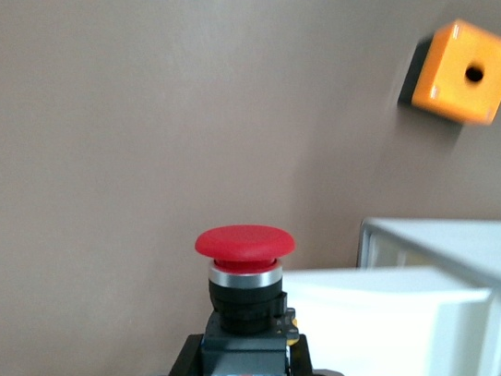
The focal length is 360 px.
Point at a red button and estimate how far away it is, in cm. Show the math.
Location: (242, 248)
Endpoints: (196, 248), (293, 248)
Size in the image = 293 - 196 = 97 px
Actual size ≈ 3.8 cm
Depth = focal length · actual size / size in the image = 360 · 3.8 / 97 = 14.1 cm
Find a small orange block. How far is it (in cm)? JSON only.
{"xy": [469, 63], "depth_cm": 34.4}
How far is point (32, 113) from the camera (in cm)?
35.4
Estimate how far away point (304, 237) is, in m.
0.428
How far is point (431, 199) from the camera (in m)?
0.440
